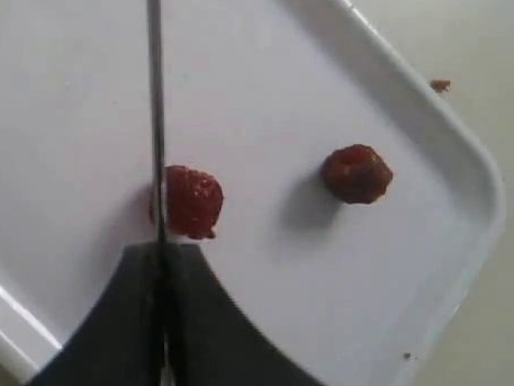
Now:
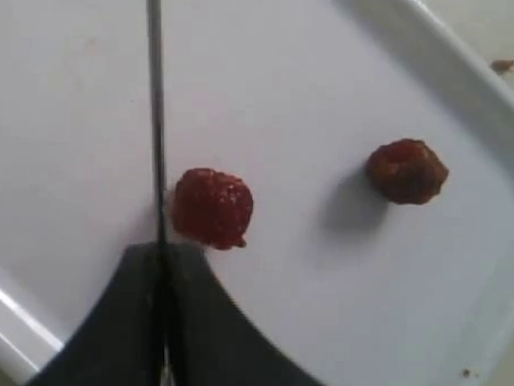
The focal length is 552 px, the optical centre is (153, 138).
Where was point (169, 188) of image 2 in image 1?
[148, 184]
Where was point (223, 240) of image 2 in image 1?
[196, 231]
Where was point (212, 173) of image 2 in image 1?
[187, 170]
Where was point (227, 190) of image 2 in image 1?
[201, 185]
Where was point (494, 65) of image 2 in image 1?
[433, 84]
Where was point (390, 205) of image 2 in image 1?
[342, 204]
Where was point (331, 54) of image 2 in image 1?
[292, 67]
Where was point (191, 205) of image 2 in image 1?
[169, 198]
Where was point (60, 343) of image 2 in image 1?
[43, 326]
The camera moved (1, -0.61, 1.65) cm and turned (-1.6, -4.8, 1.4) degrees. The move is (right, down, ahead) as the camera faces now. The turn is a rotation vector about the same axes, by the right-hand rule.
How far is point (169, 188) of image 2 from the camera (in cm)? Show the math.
Match in image 1: (148, 184)
Lens distortion: small
Corrected for the turn = (148, 184) rotated by (1.6, 4.8, -1.4) degrees = (195, 168)
Shift in x = 195 - 169 = 26 px
Pixels from centre = 195 - 153 = 42 px
Depth = (focal length * move right - pixels from centre * move ahead) / shift = (552 * 1 - 42 * 1.65) / 26 = (552 - 69.3) / 26 = 482.7 / 26 = 18.6 cm
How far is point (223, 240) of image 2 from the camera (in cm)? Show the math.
Match in image 1: (196, 231)
Lens distortion: small
Corrected for the turn = (196, 231) rotated by (1.6, 4.8, -1.4) degrees = (245, 214)
Shift in y = 214 - 240 = -26 px
Pixels from centre = 214 - 138 = 76 px
Depth = (focal length * move down - pixels from centre * move ahead) / shift = (552 * (-0.61) - 76 * 1.65) / (-26) = (-336.72 - 125.4) / (-26) = -462.12 / (-26) = 17.8 cm
